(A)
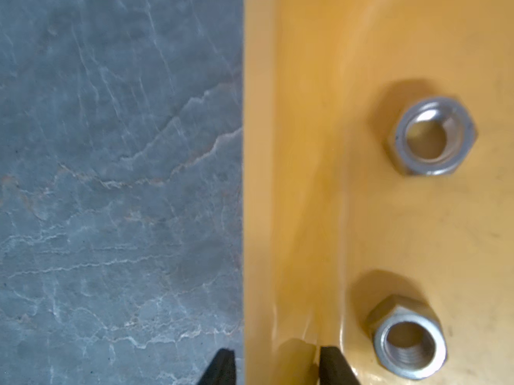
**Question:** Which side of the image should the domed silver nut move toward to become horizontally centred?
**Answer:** left

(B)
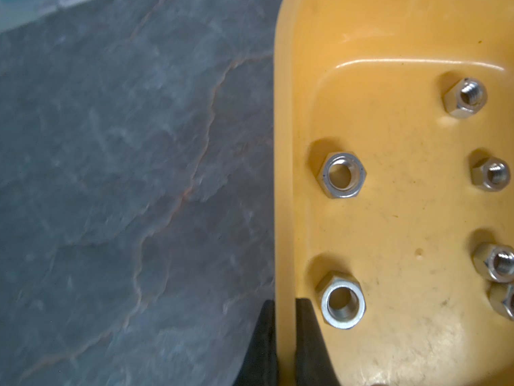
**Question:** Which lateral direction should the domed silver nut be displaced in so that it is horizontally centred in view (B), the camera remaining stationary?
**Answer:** left

